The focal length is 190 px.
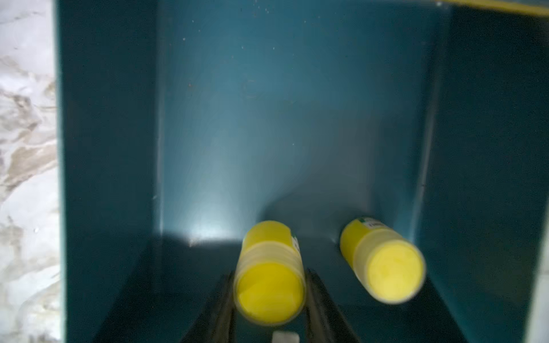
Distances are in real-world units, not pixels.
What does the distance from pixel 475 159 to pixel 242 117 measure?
0.130 metres

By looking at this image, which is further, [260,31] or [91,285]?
[260,31]

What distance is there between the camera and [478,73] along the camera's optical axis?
9.9 centimetres

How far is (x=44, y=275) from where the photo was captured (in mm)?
135

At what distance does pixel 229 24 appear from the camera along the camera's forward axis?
120mm

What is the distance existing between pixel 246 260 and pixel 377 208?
99mm

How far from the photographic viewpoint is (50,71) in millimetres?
126

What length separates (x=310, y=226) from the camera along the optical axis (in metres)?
0.134

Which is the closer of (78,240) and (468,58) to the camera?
(78,240)

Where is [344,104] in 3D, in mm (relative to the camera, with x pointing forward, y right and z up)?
(127, 49, 41)

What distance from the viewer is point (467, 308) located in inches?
3.89

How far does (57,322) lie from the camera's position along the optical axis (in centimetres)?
13.7

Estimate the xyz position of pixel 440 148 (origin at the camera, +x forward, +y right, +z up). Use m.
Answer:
(0.119, 0.105, 0.013)

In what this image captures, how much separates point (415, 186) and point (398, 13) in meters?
0.105

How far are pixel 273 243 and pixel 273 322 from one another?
2.9 cm

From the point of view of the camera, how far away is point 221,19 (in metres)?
0.119

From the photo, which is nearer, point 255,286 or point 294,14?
point 255,286
